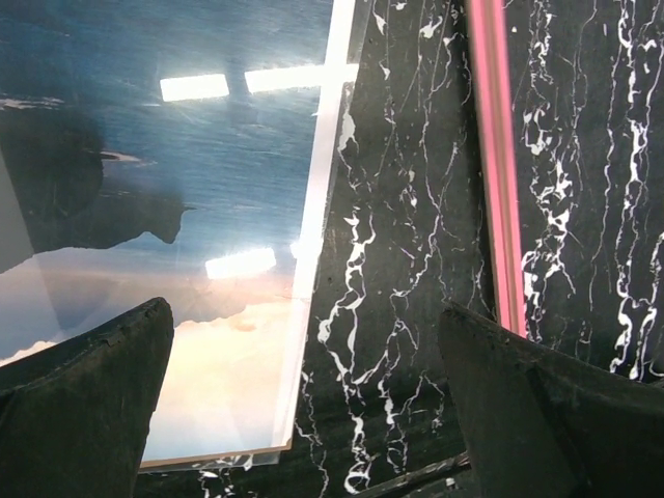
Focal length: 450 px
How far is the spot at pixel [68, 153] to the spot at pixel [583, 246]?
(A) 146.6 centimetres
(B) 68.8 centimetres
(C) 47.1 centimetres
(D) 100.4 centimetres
(C)
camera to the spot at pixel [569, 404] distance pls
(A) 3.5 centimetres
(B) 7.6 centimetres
(B)
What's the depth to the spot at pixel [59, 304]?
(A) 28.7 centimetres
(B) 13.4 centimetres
(A)
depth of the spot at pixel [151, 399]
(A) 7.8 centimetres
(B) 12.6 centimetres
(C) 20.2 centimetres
(B)
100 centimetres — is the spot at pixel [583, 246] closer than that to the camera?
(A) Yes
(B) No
(A)
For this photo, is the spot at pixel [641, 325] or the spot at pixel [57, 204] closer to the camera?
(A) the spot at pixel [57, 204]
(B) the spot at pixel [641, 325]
(A)
